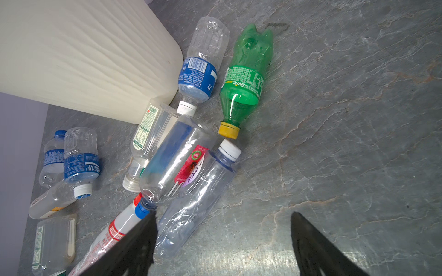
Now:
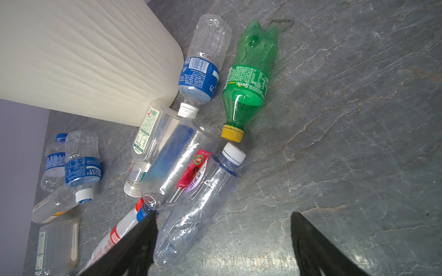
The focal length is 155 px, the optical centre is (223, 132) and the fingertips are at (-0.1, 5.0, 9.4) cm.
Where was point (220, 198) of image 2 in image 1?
[216, 193]
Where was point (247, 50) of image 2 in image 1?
[243, 51]
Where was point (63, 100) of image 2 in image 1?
[65, 96]
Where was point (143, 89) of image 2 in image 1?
[144, 87]
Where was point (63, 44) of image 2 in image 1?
[68, 42]
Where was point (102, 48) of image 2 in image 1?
[105, 47]
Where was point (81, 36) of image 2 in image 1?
[85, 34]
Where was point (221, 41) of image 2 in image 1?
[219, 43]
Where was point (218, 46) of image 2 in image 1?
[217, 47]
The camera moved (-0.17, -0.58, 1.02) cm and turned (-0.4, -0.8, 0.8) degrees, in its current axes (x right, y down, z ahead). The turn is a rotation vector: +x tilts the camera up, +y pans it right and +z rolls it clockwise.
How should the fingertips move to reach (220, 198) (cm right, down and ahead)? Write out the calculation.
Match in image 1: (216, 193)
Lens distortion: small
Corrected for the turn = (216, 193) rotated by (0.4, 0.8, -0.8) degrees = (219, 192)
Shift in y = 192 - 198 = -6 px, too small to triangulate
Depth by eye ≈ 21.2 cm
Right of the camera ≈ -0.4 cm
Down from the camera ≈ 8.5 cm
Offset = (right, down, depth) - fingertips = (-0.4, 8.5, 21.2) - (-0.1, 5.0, 9.4) = (-0.3, 3.5, 11.8) cm
Between the fingers? no
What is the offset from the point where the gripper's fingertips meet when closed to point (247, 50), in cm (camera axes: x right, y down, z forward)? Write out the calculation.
Match in image 1: (243, 51)
Lens distortion: small
Corrected for the turn = (243, 51) rotated by (0.4, 0.8, -0.8) degrees = (244, 49)
Shift in x = 244 - 247 = -3 px, too small to triangulate
Depth by eye ≈ 21.3 cm
Right of the camera ≈ 3.2 cm
Down from the camera ≈ -10.6 cm
Offset = (right, down, depth) - fingertips = (3.2, -10.6, 21.3) - (-0.1, 5.0, 9.4) = (3.3, -15.6, 11.9) cm
Between the fingers? no
